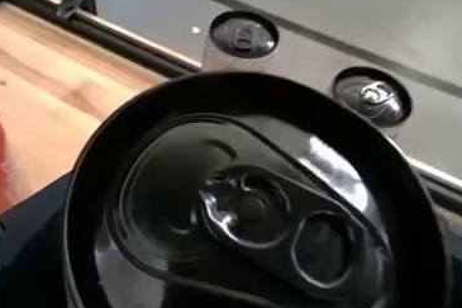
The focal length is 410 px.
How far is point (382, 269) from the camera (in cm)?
6.9
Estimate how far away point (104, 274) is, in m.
0.07
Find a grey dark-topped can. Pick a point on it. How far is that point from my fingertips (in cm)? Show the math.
Where the fingertips would meet: at (216, 184), depth ≈ 10.9 cm
Grey dark-topped can: at (242, 34), depth ≈ 31.5 cm
Forward = object depth − fingertip depth = 31.5 − 10.9 = 20.6 cm
Right of the fingertips ≈ 4.0 cm
Down from the fingertips ≈ -7.9 cm
Total distance = √(forward² + right² + down²) = √(20.6² + 4.0² + (-7.9)²) = 22.4 cm
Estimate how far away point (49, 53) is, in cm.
51.3
